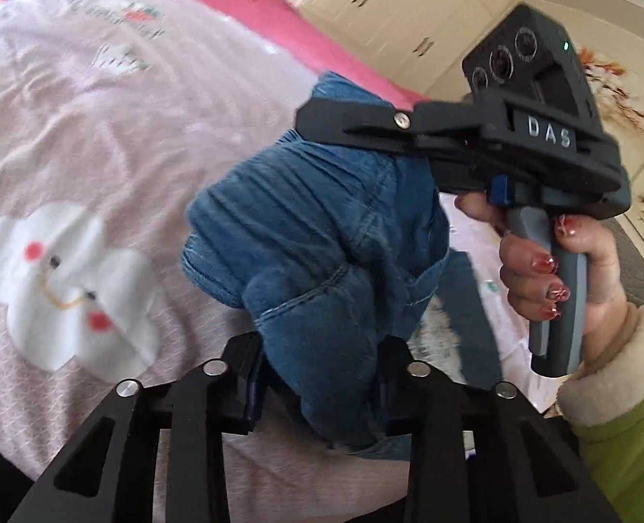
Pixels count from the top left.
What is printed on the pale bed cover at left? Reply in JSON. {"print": "white cloud with a smiling face and red cheeks"}
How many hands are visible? There is one hand visible.
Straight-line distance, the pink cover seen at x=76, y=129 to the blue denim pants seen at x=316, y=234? I'd say 16.9 centimeters.
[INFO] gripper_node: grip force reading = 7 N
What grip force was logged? 7 N
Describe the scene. A piece of blue denim clothing is being held above a pale pink bed cover by black grippers. A hand on the right holds one of the grippers by its grey handle. Pale cabinets and part of the floor can be seen in the background.
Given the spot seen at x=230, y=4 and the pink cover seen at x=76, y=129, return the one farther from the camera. I'd go with the spot seen at x=230, y=4.
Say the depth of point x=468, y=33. Its depth is about 206.0 centimeters.
